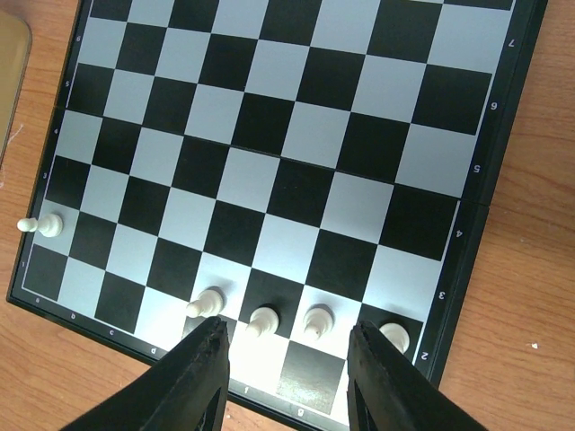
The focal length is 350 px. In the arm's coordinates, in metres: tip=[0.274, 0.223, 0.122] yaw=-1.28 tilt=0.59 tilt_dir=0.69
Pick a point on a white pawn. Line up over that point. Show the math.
White pawn: pixel (50, 224)
Going straight down, the gripper lands at: (338, 285)
Error right in the picture ~ -0.188 m
Error up in the picture ~ 0.034 m
Picture right, in the arm's axes = (cos(yaw), sin(yaw)) = (cos(-1.28), sin(-1.28)) = (0.287, -0.958)
Picture up, in the arm's axes = (-sin(yaw), cos(yaw)) = (0.958, 0.287)
Move = error right * picture right + error up * picture up = -0.188 * (0.287, -0.958) + 0.034 * (0.958, 0.287) = (-0.021, 0.190) m
New position = tip + move = (0.274, 0.223) + (-0.021, 0.190) = (0.253, 0.413) m
Distance to move = sqrt((-0.021)**2 + 0.190**2) = 0.191 m
Lined up already (within 0.02 m)? 0.191 >= 0.02, so no
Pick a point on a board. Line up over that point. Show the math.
Board: pixel (290, 156)
Going straight down, the gripper lands at: (338, 285)
Error right in the picture ~ -0.026 m
Error up in the picture ~ 0.070 m
Picture right, in the arm's axes = (cos(yaw), sin(yaw)) = (cos(-1.28), sin(-1.28)) = (0.287, -0.958)
Picture up, in the arm's axes = (-sin(yaw), cos(yaw)) = (0.958, 0.287)
Move = error right * picture right + error up * picture up = -0.026 * (0.287, -0.958) + 0.070 * (0.958, 0.287) = (0.060, 0.045) m
New position = tip + move = (0.274, 0.223) + (0.060, 0.045) = (0.334, 0.268) m
Distance to move = sqrt(0.060**2 + 0.045**2) = 0.075 m
Lined up already (within 0.02 m)? 0.075 >= 0.02, so no
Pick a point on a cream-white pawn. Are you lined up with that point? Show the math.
Cream-white pawn: pixel (393, 331)
Going straight down, the gripper lands at: (338, 285)
Error right in the picture ~ 0.028 m
Error up in the picture ~ -0.021 m
Picture right, in the arm's axes = (cos(yaw), sin(yaw)) = (cos(-1.28), sin(-1.28)) = (0.287, -0.958)
Picture up, in the arm's axes = (-sin(yaw), cos(yaw)) = (0.958, 0.287)
Move = error right * picture right + error up * picture up = 0.028 * (0.287, -0.958) + (-0.021) * (0.958, 0.287) = (-0.012, -0.033) m
New position = tip + move = (0.274, 0.223) + (-0.012, -0.033) = (0.262, 0.190) m
Distance to move = sqrt((-0.012)**2 + (-0.033)**2) = 0.035 m
Lined up (within 0.02 m)? 0.035 >= 0.02, so no
